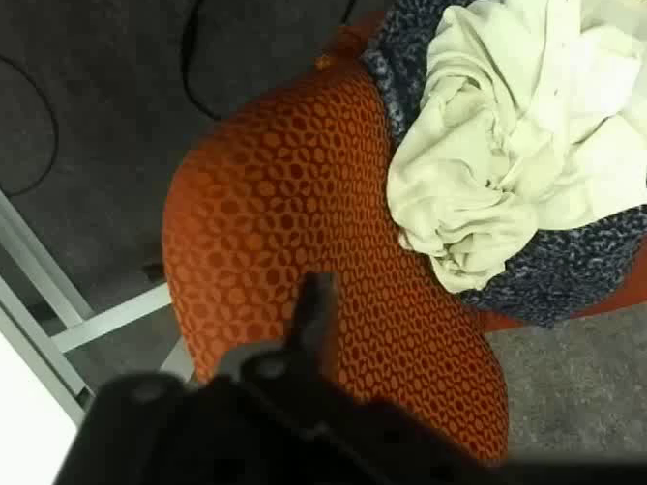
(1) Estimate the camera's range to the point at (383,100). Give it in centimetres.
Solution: 67.8 cm
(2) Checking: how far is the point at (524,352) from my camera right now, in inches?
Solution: 62.9 in
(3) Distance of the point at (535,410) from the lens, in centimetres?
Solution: 165.8 cm
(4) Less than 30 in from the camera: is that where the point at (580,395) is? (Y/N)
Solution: N
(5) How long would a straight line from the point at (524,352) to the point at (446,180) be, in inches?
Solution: 40.7 in
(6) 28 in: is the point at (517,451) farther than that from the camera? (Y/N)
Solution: Y
